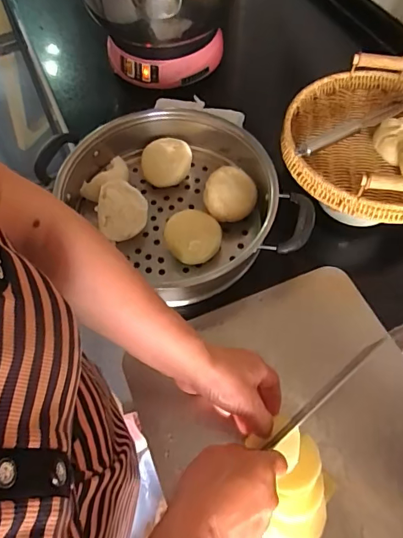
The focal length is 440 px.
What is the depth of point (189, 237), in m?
0.543
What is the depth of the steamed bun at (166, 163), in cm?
63.1
